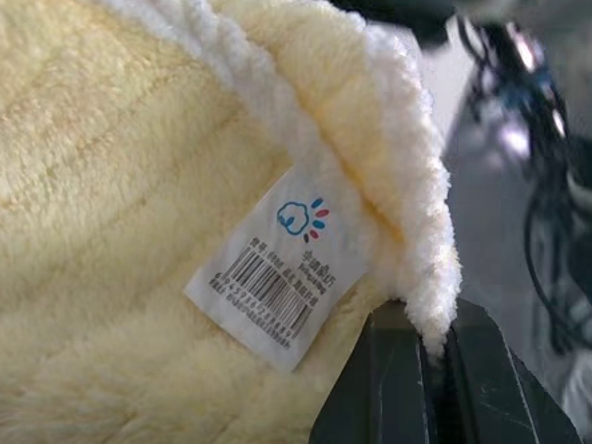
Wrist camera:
Q: Pushing the yellow towel at <127, 106> from its left side in the image, would it travel toward the edge or the middle of the photo?
A: The middle.
Q: Hooking the yellow towel at <127, 106> and towing it rightward across the picture would take it which way, toward the centre or away from the centre?
A: Toward the centre.
